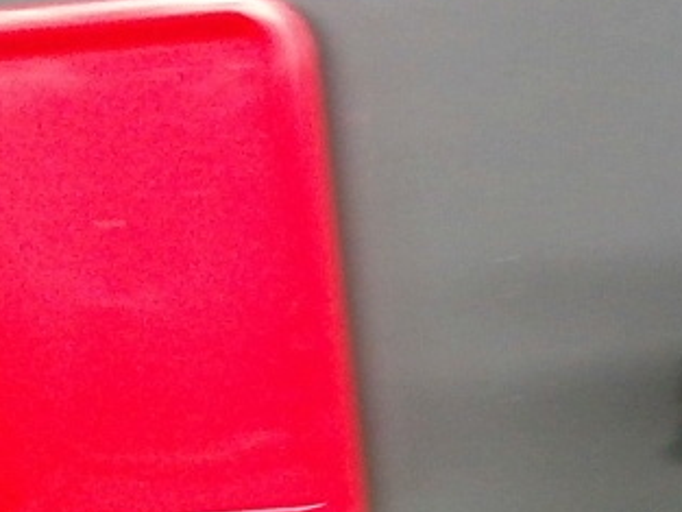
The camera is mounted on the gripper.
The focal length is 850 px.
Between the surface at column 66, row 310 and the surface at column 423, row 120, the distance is 9 inches.
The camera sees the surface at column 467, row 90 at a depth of 18 inches.
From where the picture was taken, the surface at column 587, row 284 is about 19 inches away.
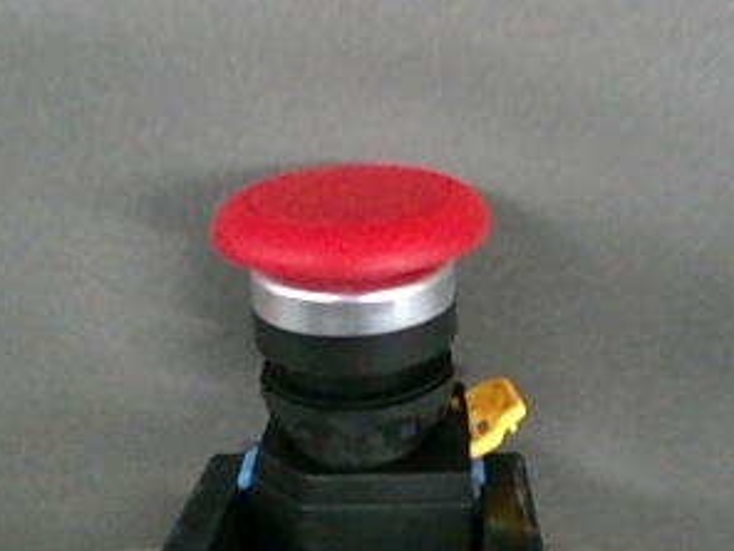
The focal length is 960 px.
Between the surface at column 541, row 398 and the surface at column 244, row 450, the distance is 2 inches.
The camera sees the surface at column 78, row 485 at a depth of 7 inches.
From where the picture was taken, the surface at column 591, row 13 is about 6 inches away.
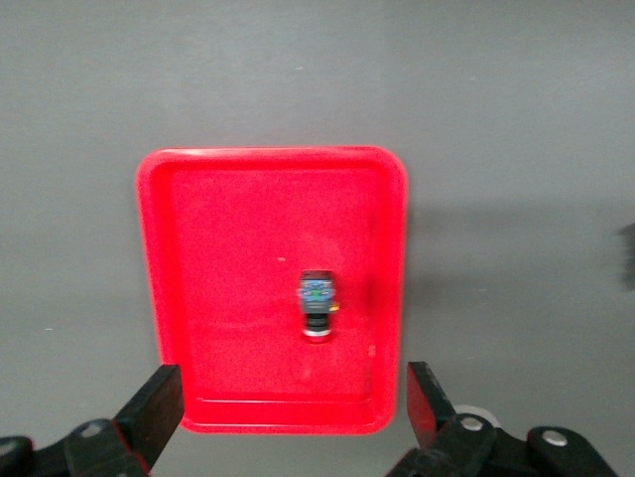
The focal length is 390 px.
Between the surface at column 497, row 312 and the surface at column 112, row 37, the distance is 19 inches.
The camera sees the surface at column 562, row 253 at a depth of 16 inches.
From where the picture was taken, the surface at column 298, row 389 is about 18 inches away.
